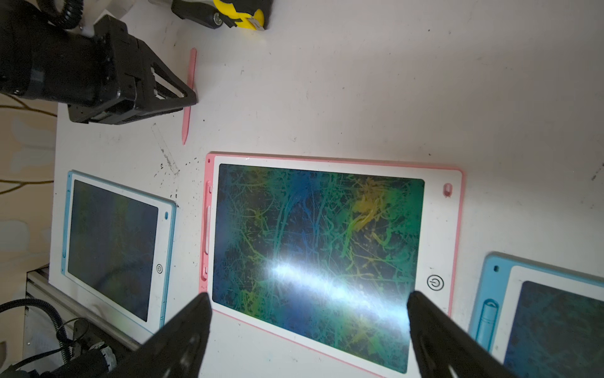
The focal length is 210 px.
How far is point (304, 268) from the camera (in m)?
0.227
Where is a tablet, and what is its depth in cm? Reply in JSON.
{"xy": [326, 237], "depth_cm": 21.9}
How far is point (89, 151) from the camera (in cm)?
36.8
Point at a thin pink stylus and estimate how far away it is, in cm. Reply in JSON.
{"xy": [193, 51], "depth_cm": 28.2}
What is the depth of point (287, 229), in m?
0.234
